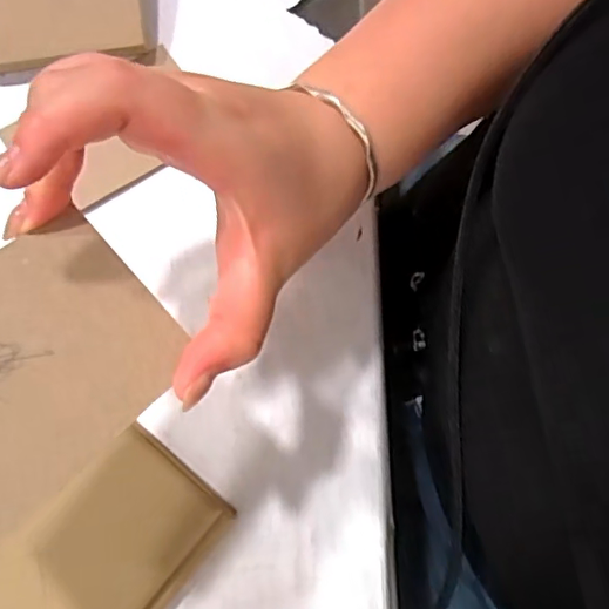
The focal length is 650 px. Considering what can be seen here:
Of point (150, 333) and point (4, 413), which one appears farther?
point (150, 333)

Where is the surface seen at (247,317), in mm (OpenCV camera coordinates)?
(-21, 4, 235)

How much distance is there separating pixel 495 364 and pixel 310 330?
98mm

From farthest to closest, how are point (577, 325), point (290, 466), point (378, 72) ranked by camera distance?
1. point (290, 466)
2. point (378, 72)
3. point (577, 325)

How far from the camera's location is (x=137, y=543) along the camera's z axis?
304 mm

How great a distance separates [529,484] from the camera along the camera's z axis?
29.5 centimetres

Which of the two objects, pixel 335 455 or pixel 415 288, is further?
pixel 415 288

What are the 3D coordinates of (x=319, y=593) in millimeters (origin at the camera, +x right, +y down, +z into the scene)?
(6, 137, 326)

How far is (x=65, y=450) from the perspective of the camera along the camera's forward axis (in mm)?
212

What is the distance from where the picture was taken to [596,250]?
222 millimetres

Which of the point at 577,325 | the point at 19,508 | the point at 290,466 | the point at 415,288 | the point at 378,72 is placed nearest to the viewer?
the point at 19,508

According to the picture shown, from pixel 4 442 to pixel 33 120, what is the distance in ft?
0.332

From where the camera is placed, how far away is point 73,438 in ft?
0.702

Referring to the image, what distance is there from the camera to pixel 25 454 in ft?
0.675

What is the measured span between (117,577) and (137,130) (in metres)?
0.205

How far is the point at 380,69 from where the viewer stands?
284 millimetres

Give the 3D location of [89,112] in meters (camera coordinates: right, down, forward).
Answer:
(-0.065, -0.058, 0.188)

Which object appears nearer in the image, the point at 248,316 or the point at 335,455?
the point at 248,316

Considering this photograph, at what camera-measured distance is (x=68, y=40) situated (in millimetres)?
383

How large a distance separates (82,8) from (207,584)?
0.332m

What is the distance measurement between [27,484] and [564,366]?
18.3cm

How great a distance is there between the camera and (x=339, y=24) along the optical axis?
1.392 feet

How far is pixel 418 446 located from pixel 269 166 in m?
0.265
